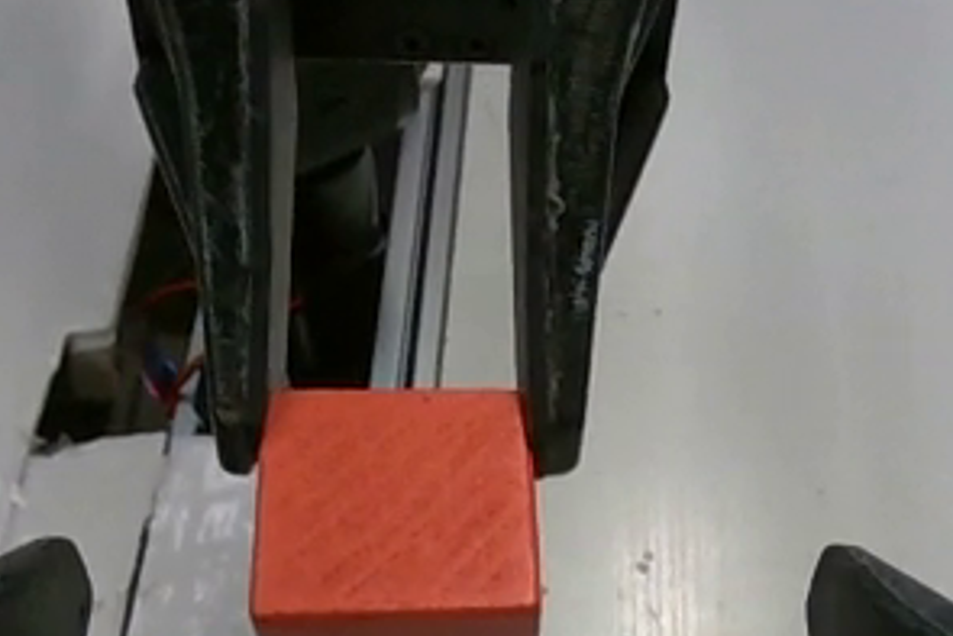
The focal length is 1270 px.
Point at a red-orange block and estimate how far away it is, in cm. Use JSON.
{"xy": [392, 514], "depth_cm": 13.4}
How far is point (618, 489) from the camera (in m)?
0.491
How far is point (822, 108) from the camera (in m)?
0.602
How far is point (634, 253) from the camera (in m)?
0.554
